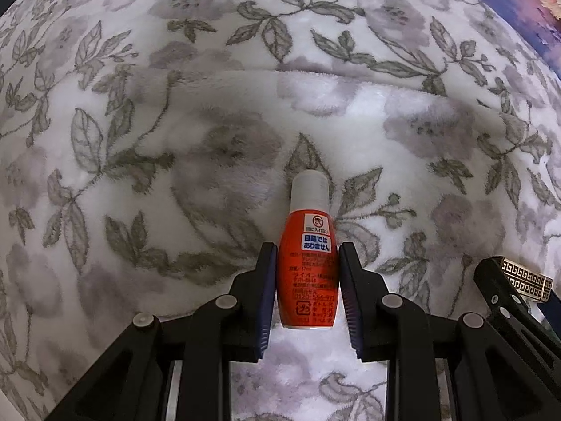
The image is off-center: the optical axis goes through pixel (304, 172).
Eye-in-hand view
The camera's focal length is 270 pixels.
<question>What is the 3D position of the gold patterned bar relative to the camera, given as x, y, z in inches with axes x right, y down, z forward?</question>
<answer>6.1, 2.8, 5.4</answer>
